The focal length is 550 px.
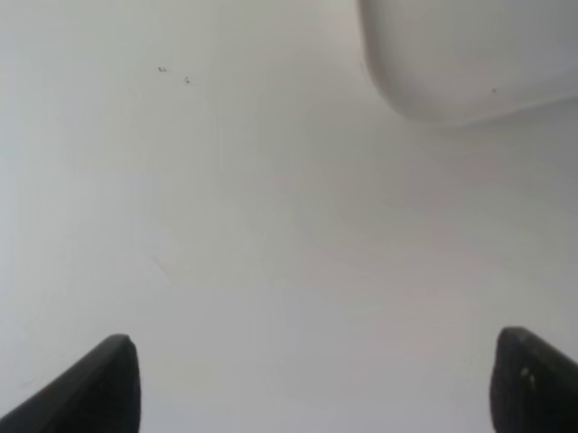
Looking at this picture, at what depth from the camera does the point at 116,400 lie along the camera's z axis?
9.5 centimetres

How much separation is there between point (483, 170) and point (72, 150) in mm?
156

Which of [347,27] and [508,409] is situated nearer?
[508,409]

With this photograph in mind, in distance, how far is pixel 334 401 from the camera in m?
0.242

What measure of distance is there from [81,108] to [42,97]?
0.041 feet

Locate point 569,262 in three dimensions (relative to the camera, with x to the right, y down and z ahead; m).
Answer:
(0.122, 0.021, 0.241)

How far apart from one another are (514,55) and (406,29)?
45 millimetres

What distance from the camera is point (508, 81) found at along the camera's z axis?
213 mm

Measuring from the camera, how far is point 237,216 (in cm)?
21.0

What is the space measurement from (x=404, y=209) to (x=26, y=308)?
0.149 m

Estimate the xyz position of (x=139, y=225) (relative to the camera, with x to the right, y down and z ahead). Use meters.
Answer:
(-0.055, 0.004, 0.205)

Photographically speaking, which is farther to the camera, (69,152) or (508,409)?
(69,152)

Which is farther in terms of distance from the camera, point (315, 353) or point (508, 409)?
point (315, 353)

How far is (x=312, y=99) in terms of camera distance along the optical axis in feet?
0.661

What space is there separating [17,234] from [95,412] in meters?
0.131

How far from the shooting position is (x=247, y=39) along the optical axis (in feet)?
0.627

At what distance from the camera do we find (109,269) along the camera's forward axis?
208mm

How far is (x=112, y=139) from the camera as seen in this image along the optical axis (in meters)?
0.194

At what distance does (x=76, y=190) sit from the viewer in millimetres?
197

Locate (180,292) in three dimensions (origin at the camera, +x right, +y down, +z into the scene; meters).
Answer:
(-0.042, 0.031, 0.215)

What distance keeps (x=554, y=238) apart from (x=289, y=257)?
0.115 m
